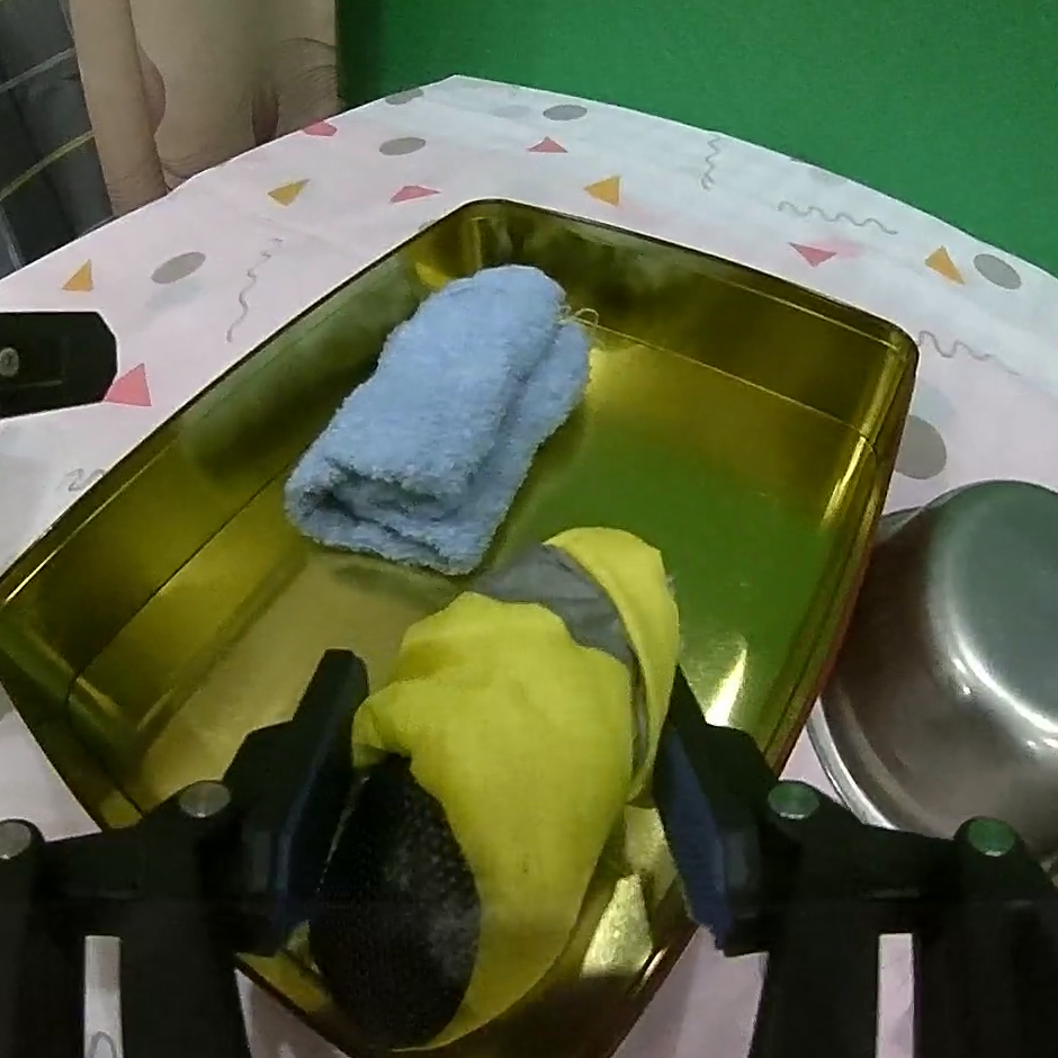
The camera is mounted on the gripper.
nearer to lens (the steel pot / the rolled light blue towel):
The steel pot.
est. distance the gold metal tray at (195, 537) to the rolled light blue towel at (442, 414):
9 centimeters.
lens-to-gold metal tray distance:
20 centimeters.
